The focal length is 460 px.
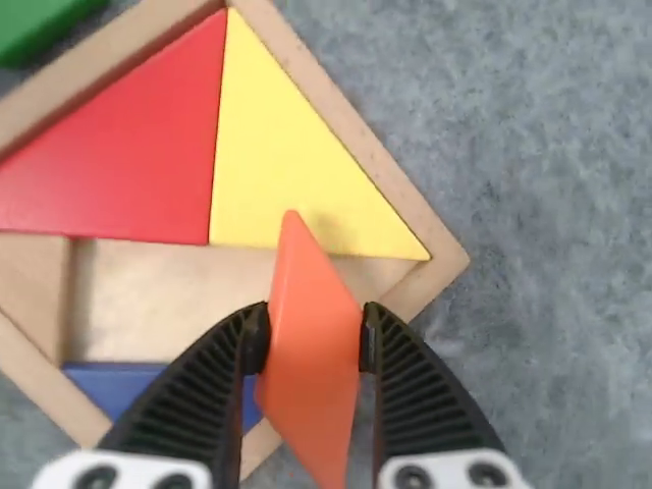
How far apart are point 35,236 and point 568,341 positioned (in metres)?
0.174

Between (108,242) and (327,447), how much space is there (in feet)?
0.276

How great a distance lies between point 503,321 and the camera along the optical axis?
161 mm

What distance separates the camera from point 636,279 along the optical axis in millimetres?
174

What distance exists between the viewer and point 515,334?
162 millimetres

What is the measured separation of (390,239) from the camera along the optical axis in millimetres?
144

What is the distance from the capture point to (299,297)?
0.392 feet

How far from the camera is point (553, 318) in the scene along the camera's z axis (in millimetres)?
166

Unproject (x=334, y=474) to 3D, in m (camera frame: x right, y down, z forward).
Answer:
(0.000, 0.062, 0.125)

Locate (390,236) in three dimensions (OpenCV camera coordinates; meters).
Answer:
(0.017, -0.003, 0.144)

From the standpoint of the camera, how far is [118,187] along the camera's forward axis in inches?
4.97

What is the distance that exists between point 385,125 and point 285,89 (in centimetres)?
3.6

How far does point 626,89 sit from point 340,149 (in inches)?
4.66

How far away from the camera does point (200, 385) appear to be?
0.092 m

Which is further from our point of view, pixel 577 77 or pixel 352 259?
pixel 577 77

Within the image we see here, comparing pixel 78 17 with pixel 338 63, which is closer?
pixel 78 17

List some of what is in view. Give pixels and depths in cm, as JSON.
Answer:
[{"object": "red triangle", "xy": [131, 173], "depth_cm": 12.7}, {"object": "yellow triangle", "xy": [280, 173], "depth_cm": 13.7}, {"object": "orange parallelogram", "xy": [306, 307], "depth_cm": 12.0}, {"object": "square wooden tray", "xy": [428, 269], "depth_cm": 14.6}]

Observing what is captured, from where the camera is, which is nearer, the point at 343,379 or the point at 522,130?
the point at 343,379
